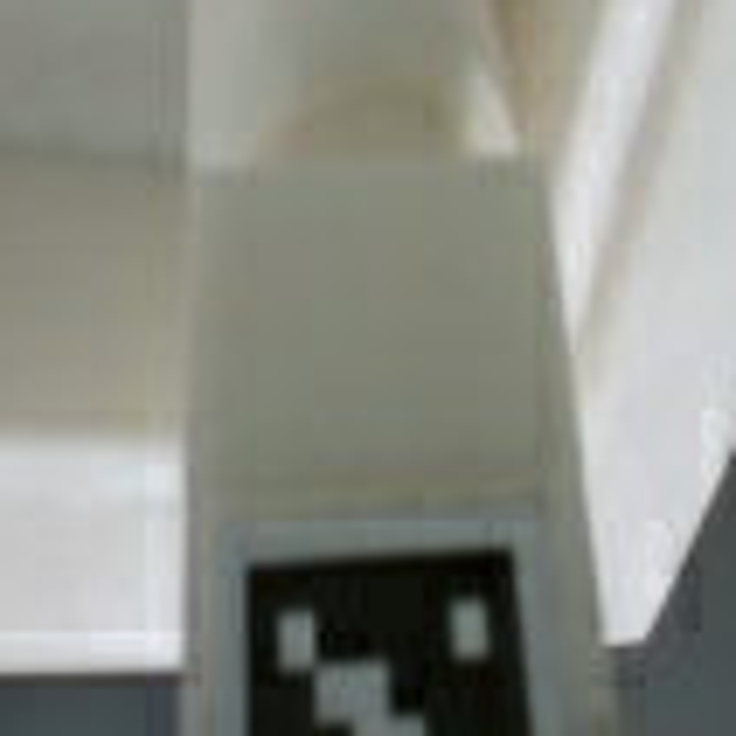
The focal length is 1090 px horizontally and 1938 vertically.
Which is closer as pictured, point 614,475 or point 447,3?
point 447,3

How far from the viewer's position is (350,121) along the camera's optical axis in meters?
0.099

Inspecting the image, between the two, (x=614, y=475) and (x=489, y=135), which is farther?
(x=614, y=475)

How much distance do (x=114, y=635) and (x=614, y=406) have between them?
0.062 m

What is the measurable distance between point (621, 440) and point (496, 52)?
36 mm

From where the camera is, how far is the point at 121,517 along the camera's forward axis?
126 mm

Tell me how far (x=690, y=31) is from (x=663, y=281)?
0.063ft

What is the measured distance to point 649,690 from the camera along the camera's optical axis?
21.6 centimetres

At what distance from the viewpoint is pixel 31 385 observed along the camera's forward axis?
0.396ft

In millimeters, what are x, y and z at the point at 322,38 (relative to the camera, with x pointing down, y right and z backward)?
(-17, -4, -102)

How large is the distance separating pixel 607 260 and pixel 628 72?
1.5cm

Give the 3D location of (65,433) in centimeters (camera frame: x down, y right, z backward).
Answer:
(0.4, -3.3, -12.0)

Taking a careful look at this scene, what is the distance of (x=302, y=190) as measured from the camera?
0.084 meters

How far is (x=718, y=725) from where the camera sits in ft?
0.740

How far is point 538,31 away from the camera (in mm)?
118

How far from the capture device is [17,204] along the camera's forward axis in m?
0.130

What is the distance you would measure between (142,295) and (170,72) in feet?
0.052

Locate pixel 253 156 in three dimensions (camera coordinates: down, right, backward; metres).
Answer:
(-0.011, -0.011, -0.102)

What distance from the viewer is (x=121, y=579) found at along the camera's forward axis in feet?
0.428
